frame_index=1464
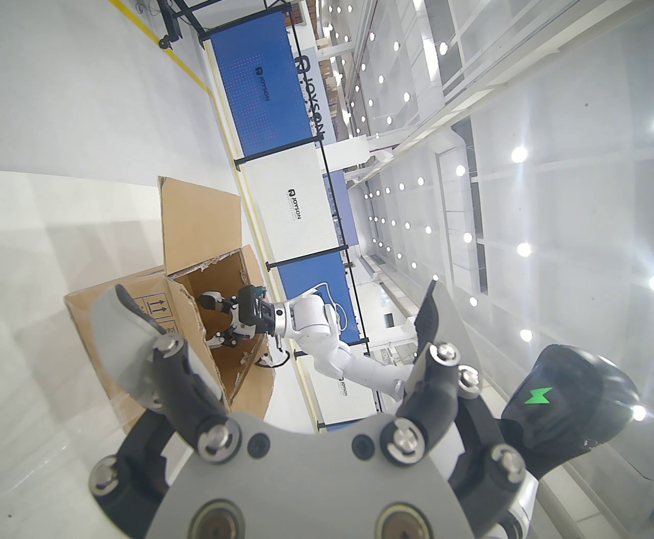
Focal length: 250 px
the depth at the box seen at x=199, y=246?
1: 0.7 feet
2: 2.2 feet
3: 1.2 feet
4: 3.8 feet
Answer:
3
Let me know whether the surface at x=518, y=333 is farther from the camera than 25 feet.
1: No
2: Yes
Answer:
1
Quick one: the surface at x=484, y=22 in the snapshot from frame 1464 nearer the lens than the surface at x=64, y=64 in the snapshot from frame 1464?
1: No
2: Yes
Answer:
1
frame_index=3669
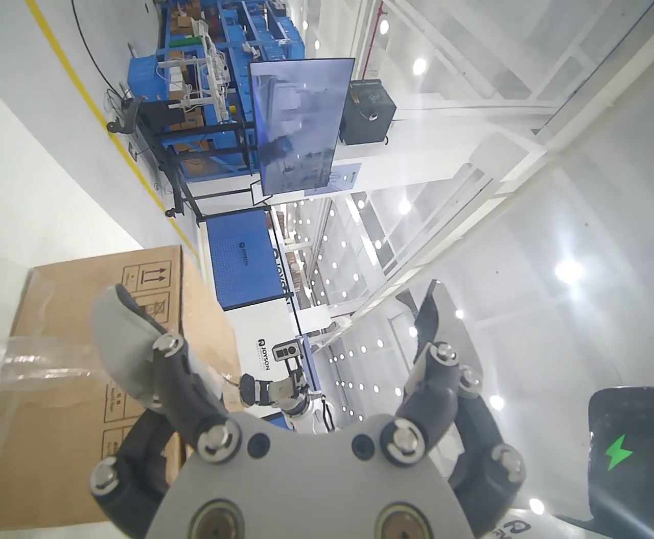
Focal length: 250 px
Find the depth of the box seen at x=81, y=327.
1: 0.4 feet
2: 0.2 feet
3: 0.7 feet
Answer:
3
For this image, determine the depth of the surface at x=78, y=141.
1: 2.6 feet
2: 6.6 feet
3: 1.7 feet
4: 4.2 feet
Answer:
4
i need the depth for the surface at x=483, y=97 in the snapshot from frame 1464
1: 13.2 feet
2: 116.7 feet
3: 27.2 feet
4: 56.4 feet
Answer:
1
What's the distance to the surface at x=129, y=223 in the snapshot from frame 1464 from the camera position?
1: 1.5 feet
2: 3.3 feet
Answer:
1
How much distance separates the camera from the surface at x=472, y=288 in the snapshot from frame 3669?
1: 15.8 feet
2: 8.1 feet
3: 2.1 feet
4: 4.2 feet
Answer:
1
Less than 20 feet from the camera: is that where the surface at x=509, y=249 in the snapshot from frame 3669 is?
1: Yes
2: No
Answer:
1
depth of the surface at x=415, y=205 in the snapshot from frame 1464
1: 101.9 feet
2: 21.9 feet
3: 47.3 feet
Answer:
2
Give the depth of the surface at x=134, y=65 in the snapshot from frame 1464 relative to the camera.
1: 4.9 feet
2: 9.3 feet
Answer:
1
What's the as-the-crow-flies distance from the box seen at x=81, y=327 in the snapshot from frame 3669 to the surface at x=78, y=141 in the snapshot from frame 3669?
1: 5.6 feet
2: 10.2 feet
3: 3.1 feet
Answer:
1
